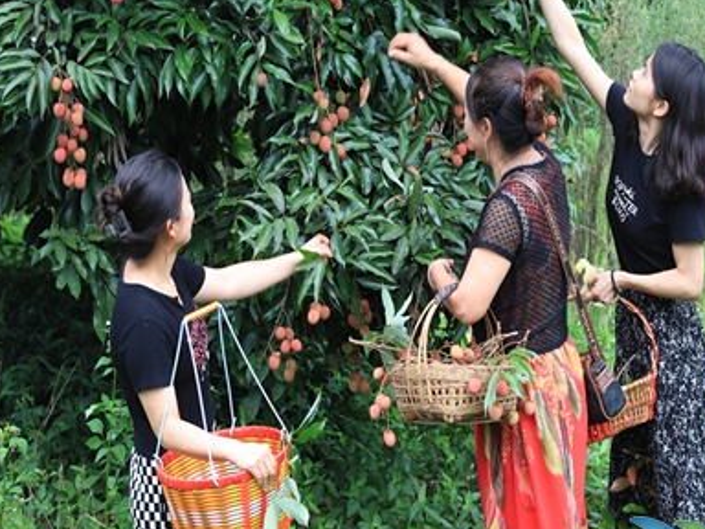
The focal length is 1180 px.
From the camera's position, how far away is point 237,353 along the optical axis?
3.48m

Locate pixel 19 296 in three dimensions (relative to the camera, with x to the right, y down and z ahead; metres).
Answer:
(-1.33, 0.13, 4.67)

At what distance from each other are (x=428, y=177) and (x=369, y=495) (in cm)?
122

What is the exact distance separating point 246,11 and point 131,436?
1496mm

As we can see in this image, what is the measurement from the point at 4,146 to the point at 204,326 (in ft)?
3.93

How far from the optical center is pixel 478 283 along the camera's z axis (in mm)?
2515

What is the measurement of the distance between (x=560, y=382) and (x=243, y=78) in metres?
1.12

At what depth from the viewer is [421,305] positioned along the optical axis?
9.94 ft

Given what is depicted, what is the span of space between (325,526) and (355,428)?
2.00ft

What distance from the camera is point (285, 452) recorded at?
2318mm

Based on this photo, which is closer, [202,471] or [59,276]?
[202,471]

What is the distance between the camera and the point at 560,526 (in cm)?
268

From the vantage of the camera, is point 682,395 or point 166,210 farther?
point 682,395

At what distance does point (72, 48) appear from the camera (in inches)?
123

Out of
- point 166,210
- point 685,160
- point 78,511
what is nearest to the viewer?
point 166,210

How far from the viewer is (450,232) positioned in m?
3.02

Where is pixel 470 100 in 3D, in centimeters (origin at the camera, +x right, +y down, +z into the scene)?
(26, -36, 259)

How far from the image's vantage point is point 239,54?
10.0 feet

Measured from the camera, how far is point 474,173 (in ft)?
10.4

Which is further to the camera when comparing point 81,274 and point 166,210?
point 81,274

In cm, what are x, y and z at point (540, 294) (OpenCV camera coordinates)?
(42, 7, 262)

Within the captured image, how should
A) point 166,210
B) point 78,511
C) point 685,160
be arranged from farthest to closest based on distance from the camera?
point 78,511, point 685,160, point 166,210

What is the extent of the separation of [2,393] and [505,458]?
6.88 feet
